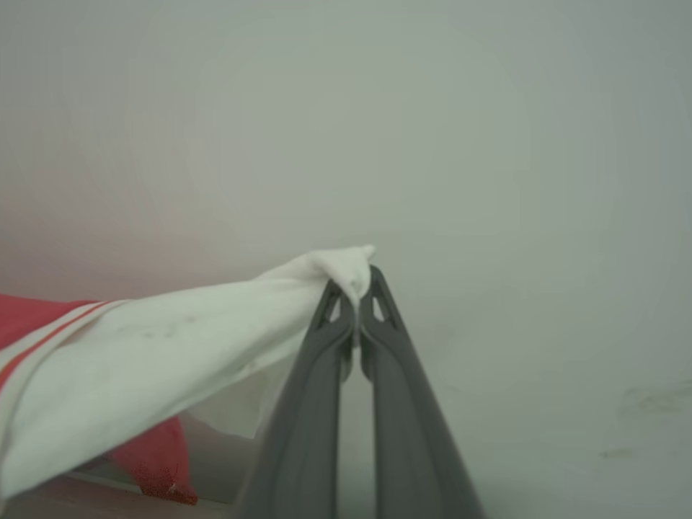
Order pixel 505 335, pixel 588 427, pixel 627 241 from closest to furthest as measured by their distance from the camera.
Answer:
pixel 627 241 → pixel 505 335 → pixel 588 427

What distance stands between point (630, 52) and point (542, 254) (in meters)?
0.13

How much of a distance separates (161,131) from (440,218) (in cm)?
18.5

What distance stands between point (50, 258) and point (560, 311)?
398mm

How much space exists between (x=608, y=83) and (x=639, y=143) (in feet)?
0.15

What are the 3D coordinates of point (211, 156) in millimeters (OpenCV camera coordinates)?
(-84, -65, 220)

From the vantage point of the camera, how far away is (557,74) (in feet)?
0.62

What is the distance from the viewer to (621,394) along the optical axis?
328mm

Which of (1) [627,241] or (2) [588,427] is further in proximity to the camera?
(2) [588,427]

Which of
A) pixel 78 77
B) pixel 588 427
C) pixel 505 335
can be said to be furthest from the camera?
pixel 588 427

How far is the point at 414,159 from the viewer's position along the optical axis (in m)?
0.22

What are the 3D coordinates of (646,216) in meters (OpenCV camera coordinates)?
(0.207, -0.030, 0.232)

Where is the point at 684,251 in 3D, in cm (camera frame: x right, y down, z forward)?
(24.9, -0.6, 24.5)

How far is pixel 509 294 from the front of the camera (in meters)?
0.27

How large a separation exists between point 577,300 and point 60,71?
381mm

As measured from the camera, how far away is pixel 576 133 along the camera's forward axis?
0.20 m

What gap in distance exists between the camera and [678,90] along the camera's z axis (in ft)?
0.62

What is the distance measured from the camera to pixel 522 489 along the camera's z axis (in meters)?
0.42

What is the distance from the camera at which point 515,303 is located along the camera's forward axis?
0.27 m

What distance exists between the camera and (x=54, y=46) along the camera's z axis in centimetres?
19.0

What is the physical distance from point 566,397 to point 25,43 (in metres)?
0.49

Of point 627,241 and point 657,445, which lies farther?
point 657,445

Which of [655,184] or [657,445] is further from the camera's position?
[657,445]
